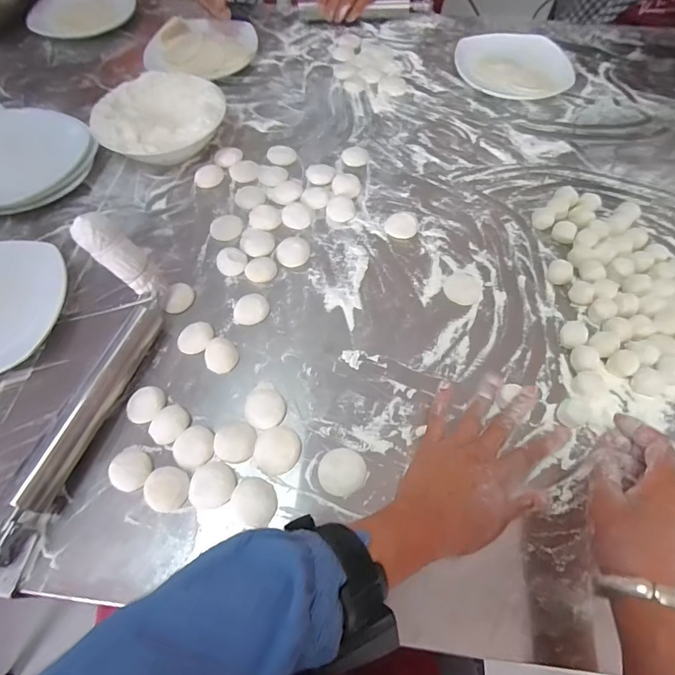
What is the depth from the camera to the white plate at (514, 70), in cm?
70.5
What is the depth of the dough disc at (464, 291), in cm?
49.7
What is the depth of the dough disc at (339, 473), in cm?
39.1
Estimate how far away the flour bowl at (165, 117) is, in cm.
60.0
